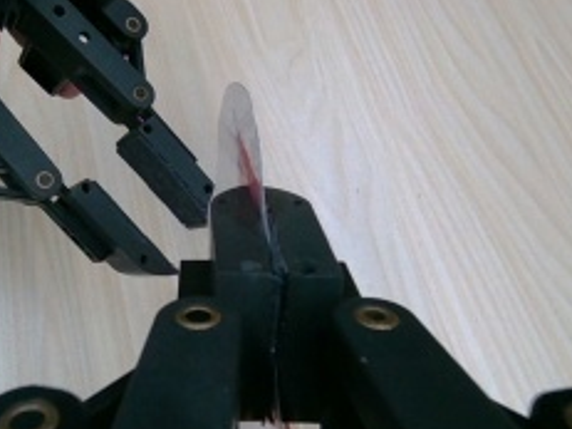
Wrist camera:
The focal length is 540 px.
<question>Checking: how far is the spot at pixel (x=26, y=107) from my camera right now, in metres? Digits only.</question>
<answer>0.299</answer>
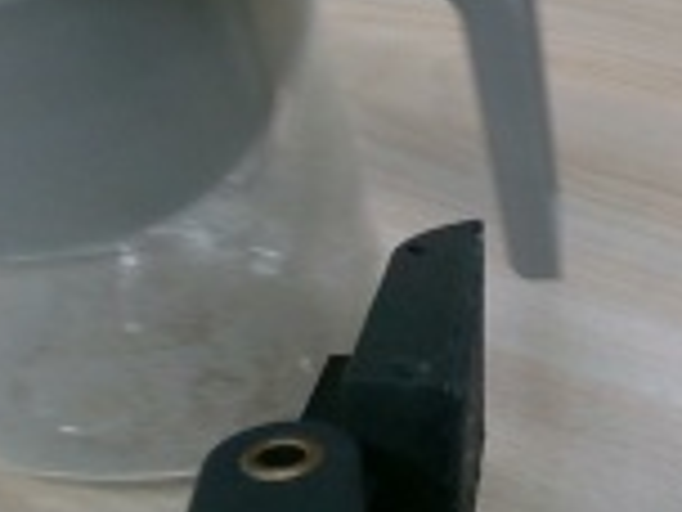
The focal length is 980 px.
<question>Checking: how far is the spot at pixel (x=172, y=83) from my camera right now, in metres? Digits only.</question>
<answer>0.117</answer>
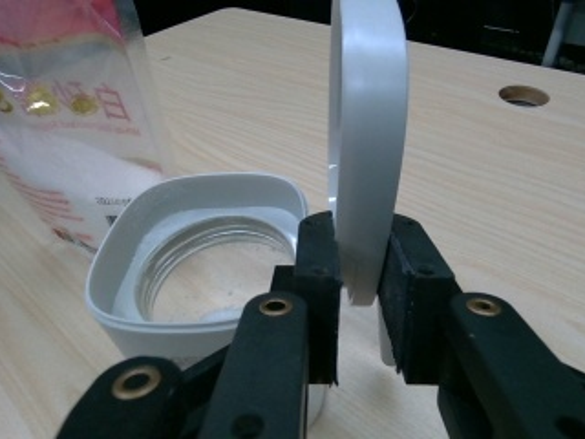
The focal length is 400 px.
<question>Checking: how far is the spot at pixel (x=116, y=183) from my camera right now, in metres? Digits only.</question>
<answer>0.222</answer>
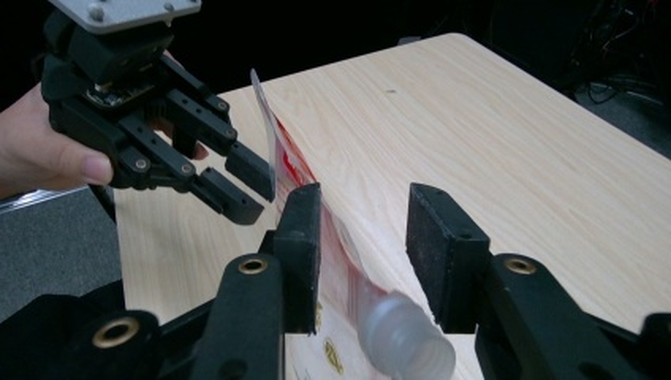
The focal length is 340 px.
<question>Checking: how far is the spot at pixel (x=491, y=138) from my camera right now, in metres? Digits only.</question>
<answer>0.431</answer>
